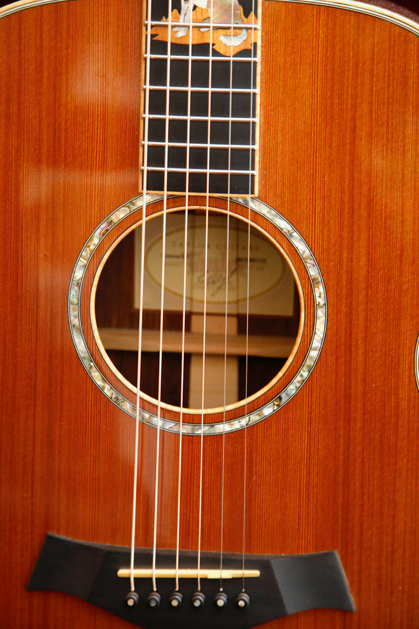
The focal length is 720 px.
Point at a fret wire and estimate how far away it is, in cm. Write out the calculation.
Pixel: (198, 169)
Opposite edges: (140, 168), (255, 172)
Apparent size = √((255 - 140)² + (172 - 168)²) = 115 px
Actual size ≈ 5.2 cm
Depth = focal length · actual size / apparent size = 720 · 5.2 / 115 = 32.6 cm
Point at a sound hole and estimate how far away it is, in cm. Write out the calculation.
Pixel: (223, 287)
Opposite edges: (97, 287), (297, 334)
Apparent size = √((297 - 97)² + (334 - 287)²) = 205 px
Actual size ≈ 11.7 cm
Depth = focal length · actual size / apparent size = 720 · 11.7 / 205 = 41.1 cm
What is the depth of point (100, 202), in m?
0.33
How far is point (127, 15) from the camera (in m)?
0.33
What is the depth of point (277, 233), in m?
0.34
